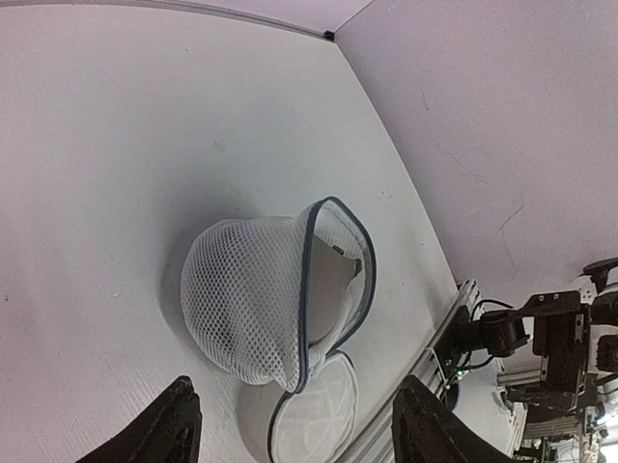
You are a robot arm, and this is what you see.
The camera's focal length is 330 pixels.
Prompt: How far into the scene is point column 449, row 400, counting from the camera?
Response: 532 mm

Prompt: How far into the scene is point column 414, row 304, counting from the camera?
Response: 571 mm

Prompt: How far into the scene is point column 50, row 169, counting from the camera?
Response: 251 mm

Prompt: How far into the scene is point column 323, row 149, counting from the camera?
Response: 542 mm

